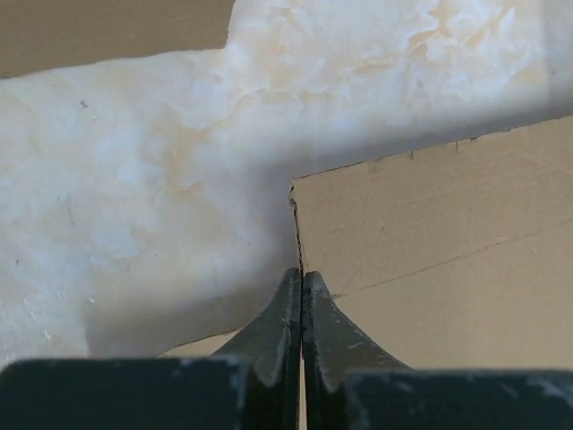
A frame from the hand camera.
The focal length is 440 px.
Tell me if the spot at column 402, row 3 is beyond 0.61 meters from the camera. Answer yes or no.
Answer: no
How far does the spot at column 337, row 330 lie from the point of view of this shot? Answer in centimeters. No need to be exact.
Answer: The camera is 9 centimeters from the spot at column 337, row 330.
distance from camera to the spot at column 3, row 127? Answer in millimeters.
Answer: Around 199 millimeters.
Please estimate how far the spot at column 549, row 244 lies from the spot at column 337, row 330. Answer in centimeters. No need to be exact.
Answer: ~19 centimeters
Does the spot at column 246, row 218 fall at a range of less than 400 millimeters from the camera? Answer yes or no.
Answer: yes
